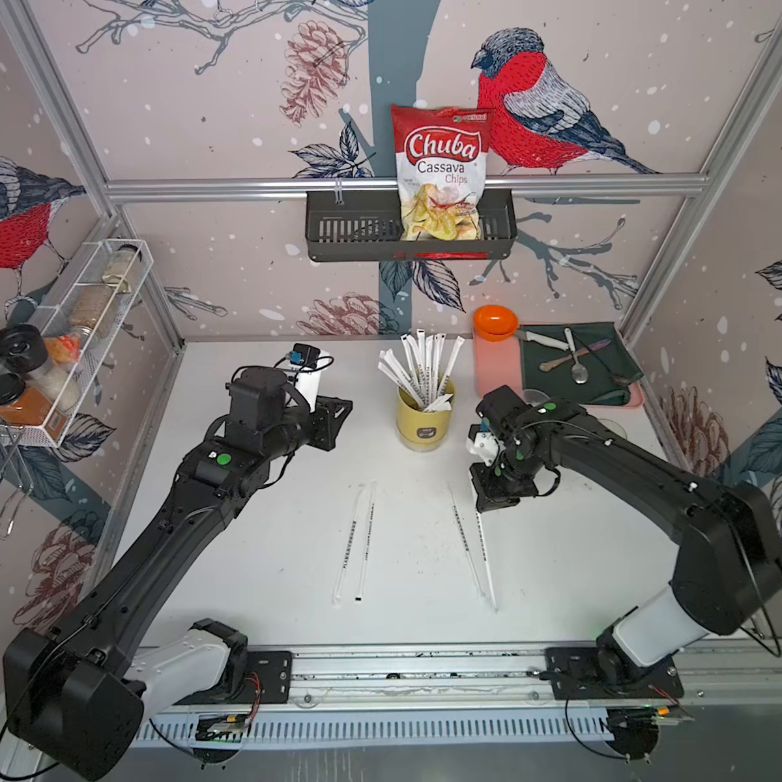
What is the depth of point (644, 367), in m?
1.216
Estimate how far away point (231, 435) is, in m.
0.577
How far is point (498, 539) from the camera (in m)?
0.900
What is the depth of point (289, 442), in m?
0.629
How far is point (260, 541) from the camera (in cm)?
89.6
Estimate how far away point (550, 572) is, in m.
0.856
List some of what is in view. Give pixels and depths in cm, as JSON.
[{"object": "yellow straw cup", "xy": [420, 431], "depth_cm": 94.0}, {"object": "metal spoon", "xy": [580, 374], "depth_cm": 114.6}, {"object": "green mat", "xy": [598, 367], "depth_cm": 115.4}, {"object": "white handle knife", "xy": [530, 335], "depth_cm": 121.8}, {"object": "wooden spoon", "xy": [545, 367], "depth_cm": 115.9}, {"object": "orange bowl", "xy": [491, 322], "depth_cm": 120.4}]
